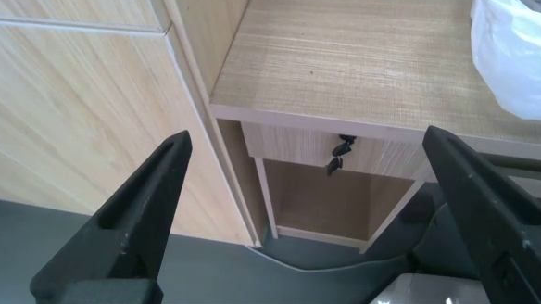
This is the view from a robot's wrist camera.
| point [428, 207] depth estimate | 100.2cm |
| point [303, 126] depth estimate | 36.8cm |
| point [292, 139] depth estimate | 42.5cm |
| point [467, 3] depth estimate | 44.4cm |
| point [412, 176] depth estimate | 45.0cm |
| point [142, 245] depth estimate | 8.6cm |
